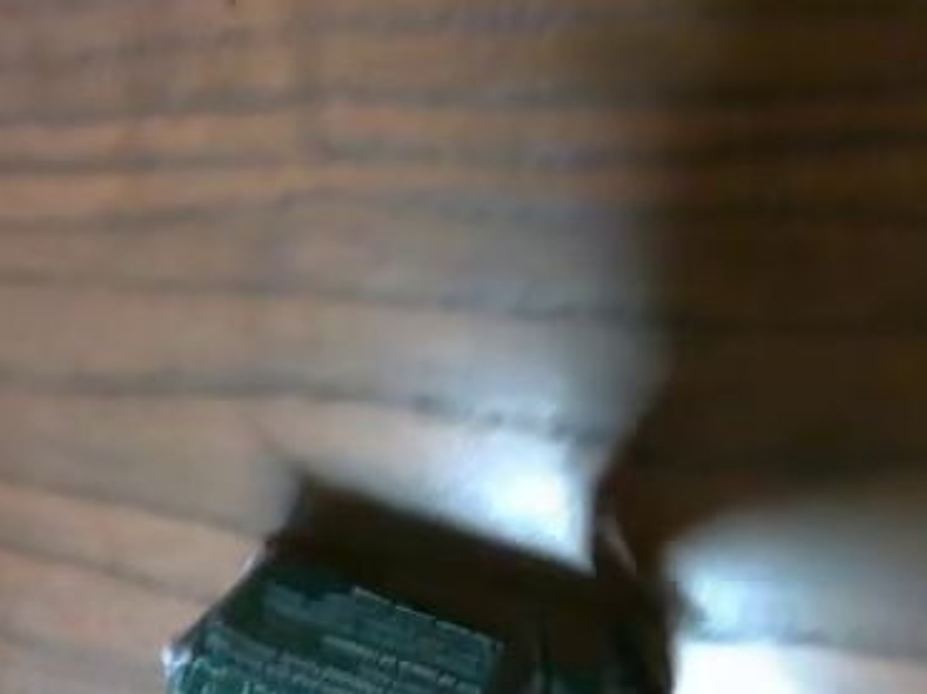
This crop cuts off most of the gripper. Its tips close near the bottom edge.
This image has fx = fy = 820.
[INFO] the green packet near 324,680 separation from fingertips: 28 millimetres.
